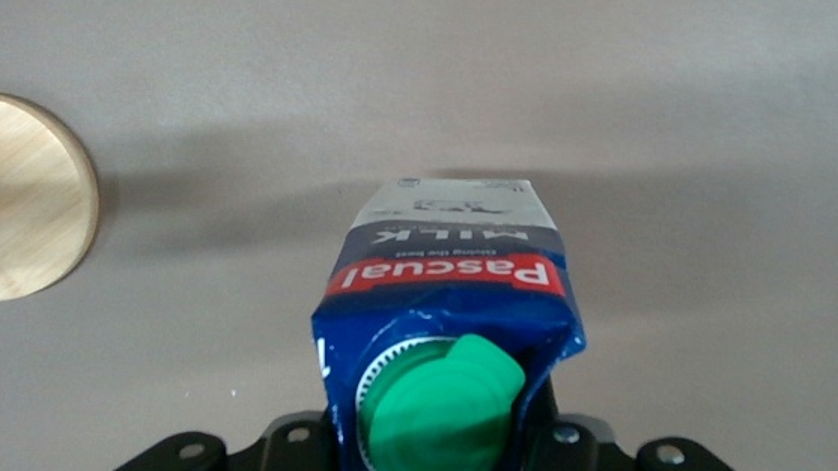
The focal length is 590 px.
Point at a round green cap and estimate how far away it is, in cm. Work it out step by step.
Location: (437, 410)
Edge pixels: (364, 439), (510, 406)
Size in the image = √((510 − 364)² + (439 − 406)²) = 150 px
Physical size ≈ 3.0 cm
Distance = focal length × physical size / size in the image = 590 × 3.0 / 150 = 11.8 cm
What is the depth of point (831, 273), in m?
0.382
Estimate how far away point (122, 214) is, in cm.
35.6
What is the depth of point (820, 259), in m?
0.381
